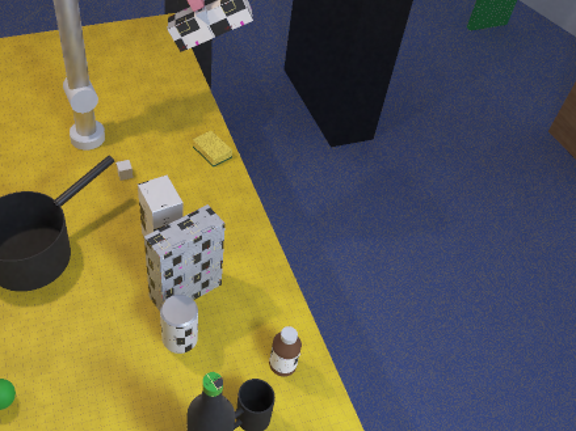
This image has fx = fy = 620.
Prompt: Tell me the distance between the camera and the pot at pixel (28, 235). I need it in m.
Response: 1.39

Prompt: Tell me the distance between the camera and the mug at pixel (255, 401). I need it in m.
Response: 1.21

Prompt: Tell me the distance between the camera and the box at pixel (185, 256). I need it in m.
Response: 1.20

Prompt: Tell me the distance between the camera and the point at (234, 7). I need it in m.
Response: 1.51

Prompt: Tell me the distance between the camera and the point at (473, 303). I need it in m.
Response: 2.51

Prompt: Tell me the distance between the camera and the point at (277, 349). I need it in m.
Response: 1.20

